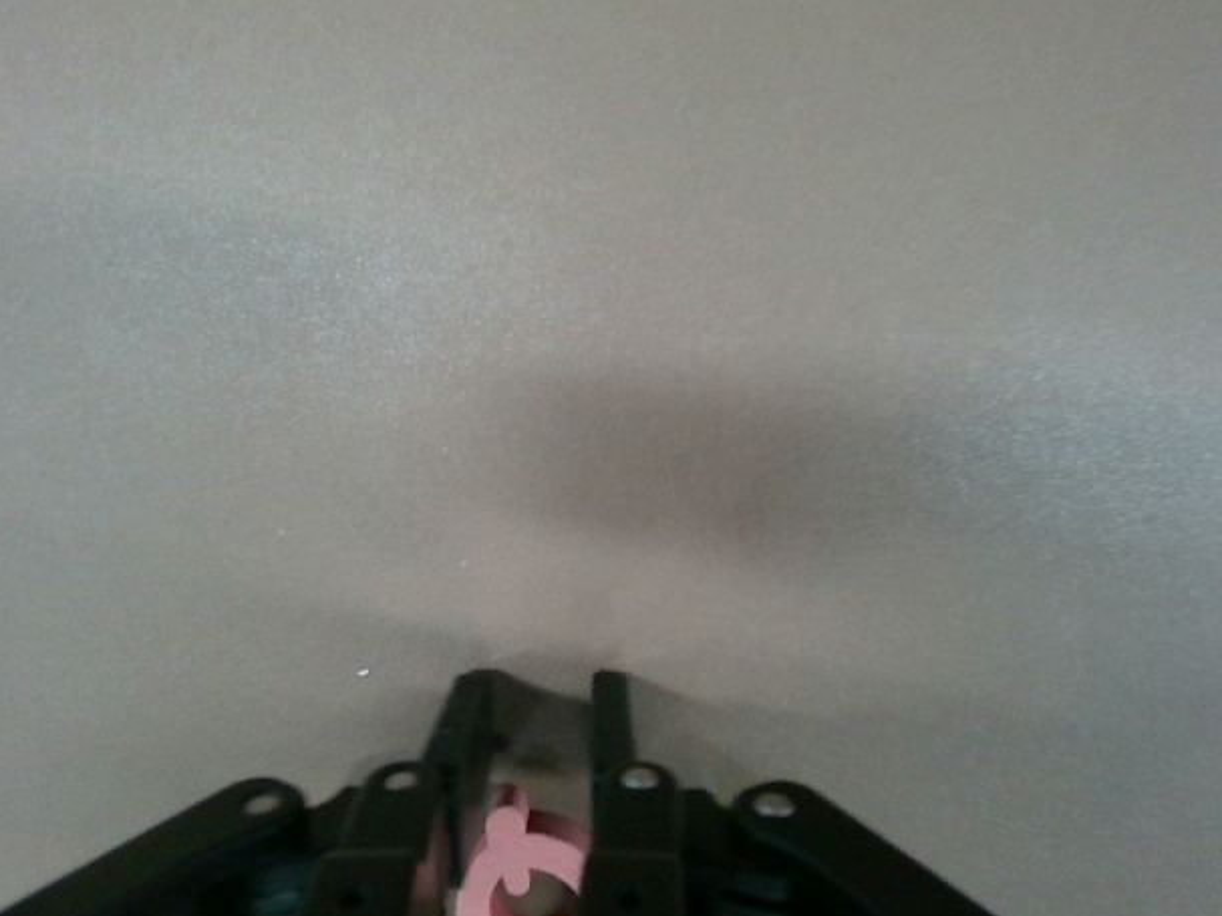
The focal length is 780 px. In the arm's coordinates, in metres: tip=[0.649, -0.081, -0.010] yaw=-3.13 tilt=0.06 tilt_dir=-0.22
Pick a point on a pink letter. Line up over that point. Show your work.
Pink letter: pixel (522, 866)
Where the gripper would land: (535, 750)
Offset right in the picture: about -0.001 m
Offset up in the picture: about -0.019 m
Picture right, in the arm's axes = (cos(yaw), sin(yaw)) = (cos(-3.13), sin(-3.13)) = (-1.000, -0.012)
Picture up, in the arm's axes = (-sin(yaw), cos(yaw)) = (0.012, -1.000)
Move = offset right * picture right + offset up * picture up = -0.001 * (-1.000, -0.012) + (-0.019) * (0.012, -1.000) = (0.001, 0.019) m
Target = tip + move = (0.649, -0.081) + (0.001, 0.019) = (0.650, -0.062) m
Distance to move = sqrt(0.001^2 + 0.019^2) = 0.019 m
Lined up before moving (within 0.02 m)? 0.019 < 0.02, so yes
